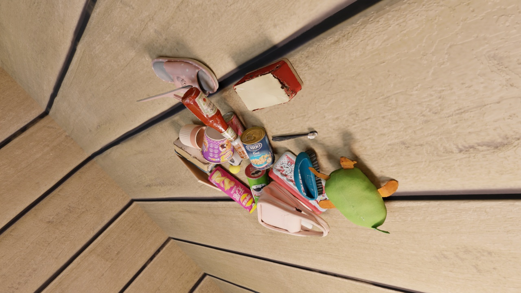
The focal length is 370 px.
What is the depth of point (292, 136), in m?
1.000
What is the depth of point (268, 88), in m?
0.847
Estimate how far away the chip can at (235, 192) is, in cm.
142.2
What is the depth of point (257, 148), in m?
1.059
